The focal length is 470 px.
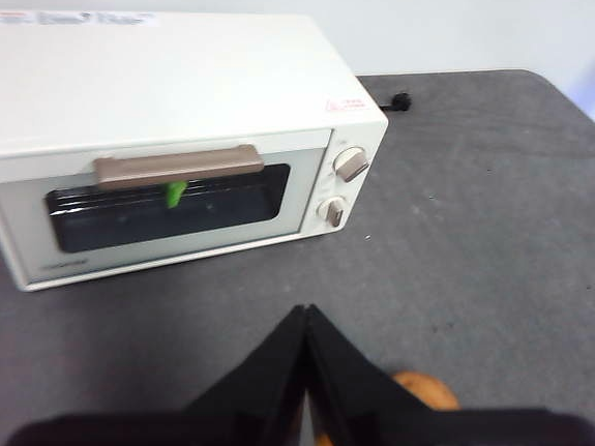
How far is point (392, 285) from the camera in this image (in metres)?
0.600

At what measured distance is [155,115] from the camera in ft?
1.321

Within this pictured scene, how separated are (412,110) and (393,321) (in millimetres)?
473

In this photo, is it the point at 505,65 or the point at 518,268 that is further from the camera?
the point at 505,65

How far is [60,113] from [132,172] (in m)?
0.076

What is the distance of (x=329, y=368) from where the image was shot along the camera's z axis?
0.092 meters

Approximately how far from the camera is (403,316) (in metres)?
0.572

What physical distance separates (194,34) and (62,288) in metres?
0.304

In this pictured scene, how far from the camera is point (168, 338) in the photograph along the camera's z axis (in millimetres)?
494

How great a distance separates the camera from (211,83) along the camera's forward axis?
450 mm

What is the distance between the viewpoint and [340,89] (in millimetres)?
488

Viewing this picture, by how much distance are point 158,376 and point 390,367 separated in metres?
0.247

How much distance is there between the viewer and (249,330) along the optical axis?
0.519 m

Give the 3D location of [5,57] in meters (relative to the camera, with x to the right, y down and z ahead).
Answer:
(-0.254, -0.145, 0.416)

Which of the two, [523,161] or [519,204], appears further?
[523,161]

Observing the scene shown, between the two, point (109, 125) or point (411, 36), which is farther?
point (411, 36)

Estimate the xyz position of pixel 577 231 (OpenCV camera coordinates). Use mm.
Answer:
(447, 13, 746)

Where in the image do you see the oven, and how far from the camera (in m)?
(172, 81), 0.440 m
